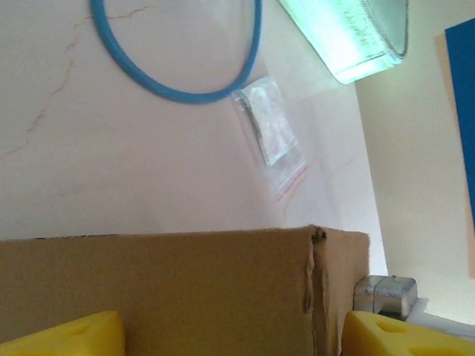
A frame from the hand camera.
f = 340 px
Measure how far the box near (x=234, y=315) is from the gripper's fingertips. Around 0.5 inches.
